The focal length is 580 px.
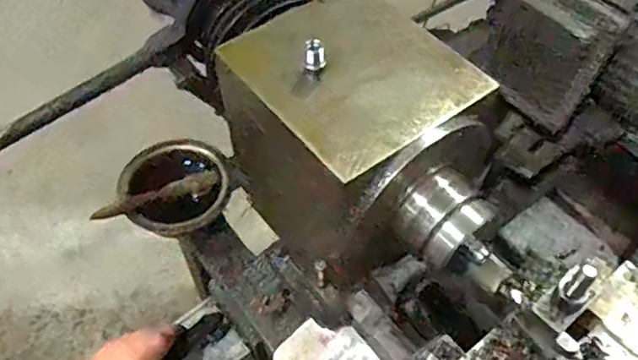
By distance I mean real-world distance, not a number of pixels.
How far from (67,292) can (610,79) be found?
1350mm

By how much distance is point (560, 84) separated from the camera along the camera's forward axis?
0.603 metres

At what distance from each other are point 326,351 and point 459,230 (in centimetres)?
24.7

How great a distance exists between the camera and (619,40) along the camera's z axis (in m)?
0.557

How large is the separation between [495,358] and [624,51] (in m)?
0.337

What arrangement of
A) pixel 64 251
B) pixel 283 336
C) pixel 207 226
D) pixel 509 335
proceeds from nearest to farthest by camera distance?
pixel 509 335
pixel 283 336
pixel 207 226
pixel 64 251

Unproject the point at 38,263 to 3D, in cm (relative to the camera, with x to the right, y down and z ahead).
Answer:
(-80.9, 24.0, 166.1)

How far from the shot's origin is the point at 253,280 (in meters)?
0.693

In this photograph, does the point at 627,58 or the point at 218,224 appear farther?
the point at 218,224

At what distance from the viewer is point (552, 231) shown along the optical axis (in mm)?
1021

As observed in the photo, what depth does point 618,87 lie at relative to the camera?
22.85 inches

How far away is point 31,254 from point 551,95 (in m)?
1.508

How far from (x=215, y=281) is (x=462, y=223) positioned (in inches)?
15.30

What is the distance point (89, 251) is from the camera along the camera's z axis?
5.679ft

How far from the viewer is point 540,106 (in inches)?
24.49

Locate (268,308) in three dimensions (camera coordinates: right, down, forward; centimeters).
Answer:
(-5.8, 15.0, 67.1)

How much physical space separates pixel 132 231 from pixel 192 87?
1111 millimetres

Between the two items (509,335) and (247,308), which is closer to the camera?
(509,335)

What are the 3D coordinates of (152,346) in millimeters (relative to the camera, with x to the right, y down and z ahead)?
(-168, 168, 582)

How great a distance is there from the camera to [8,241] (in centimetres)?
163.5

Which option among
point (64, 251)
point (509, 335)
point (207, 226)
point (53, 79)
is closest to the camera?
point (509, 335)

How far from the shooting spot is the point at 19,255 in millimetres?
1639
